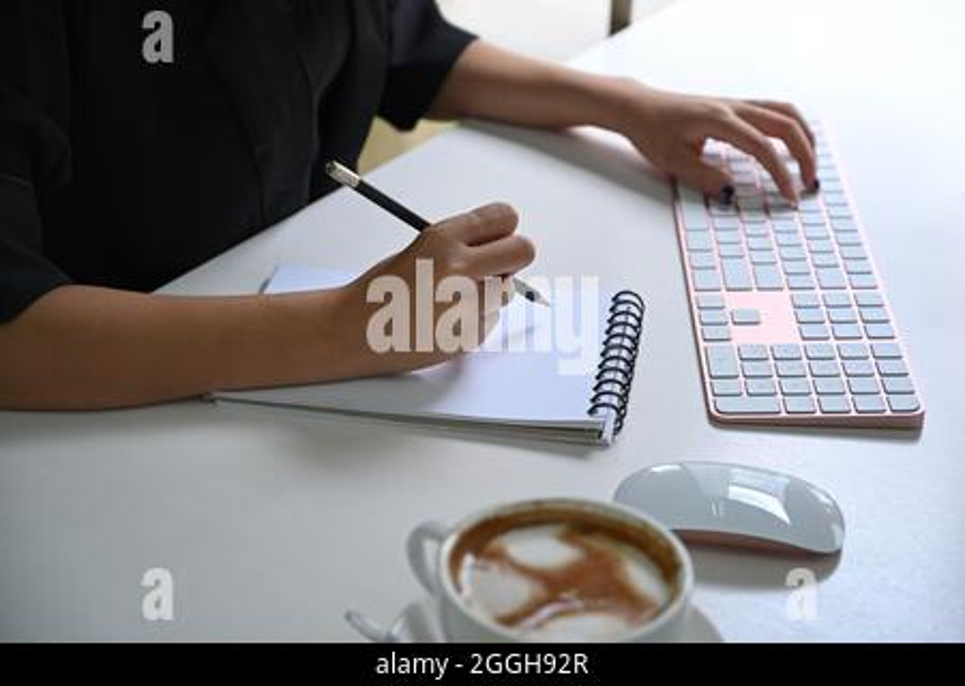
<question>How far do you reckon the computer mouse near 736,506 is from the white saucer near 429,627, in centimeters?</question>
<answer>16.6 cm</answer>
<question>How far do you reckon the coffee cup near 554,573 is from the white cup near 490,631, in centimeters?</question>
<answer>4.2 cm</answer>
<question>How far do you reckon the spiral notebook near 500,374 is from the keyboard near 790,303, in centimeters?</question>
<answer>17.4 cm</answer>
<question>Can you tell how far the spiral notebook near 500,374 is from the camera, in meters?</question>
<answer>0.990 m</answer>
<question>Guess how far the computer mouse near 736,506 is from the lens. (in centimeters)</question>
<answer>87.5 cm</answer>
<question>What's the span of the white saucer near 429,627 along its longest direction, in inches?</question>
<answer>5.6 in</answer>
